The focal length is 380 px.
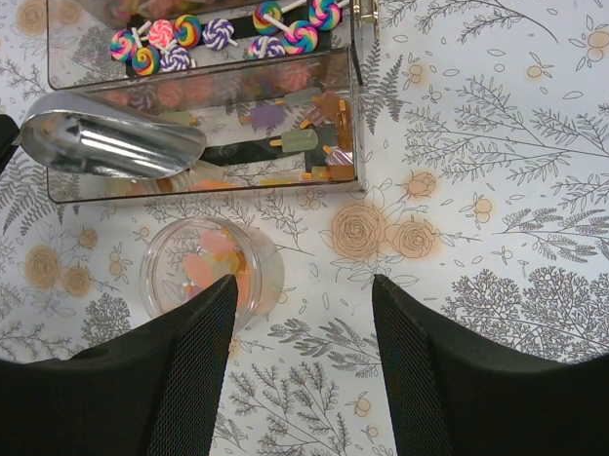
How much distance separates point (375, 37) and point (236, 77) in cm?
10.9

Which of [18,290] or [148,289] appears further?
[18,290]

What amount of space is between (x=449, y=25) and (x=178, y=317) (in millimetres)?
278

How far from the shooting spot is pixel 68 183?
1.137ft

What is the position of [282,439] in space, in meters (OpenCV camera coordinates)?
(-0.017, 0.163, 0.290)

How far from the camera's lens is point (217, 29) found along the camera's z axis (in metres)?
0.311

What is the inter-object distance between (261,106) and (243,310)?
15.8cm

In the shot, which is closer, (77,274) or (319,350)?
(319,350)

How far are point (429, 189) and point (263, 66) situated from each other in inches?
5.54

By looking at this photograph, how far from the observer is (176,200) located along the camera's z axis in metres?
0.319

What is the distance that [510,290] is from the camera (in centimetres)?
25.7

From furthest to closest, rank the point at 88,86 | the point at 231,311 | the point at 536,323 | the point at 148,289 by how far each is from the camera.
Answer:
the point at 148,289 > the point at 88,86 > the point at 536,323 > the point at 231,311

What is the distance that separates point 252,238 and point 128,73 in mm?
184

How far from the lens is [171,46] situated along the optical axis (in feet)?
1.046

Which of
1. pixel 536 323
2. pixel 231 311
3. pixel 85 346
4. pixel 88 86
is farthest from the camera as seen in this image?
pixel 85 346

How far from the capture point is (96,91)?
0.890ft

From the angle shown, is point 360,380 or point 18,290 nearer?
point 360,380

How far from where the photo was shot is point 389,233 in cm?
27.8

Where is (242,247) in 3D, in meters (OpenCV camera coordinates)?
(-0.046, 0.014, 0.284)

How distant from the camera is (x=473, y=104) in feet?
0.878

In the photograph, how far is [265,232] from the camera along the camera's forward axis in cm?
30.0

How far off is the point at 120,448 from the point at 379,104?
26.9 cm

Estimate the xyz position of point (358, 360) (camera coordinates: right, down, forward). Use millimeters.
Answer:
(40, 97, 279)
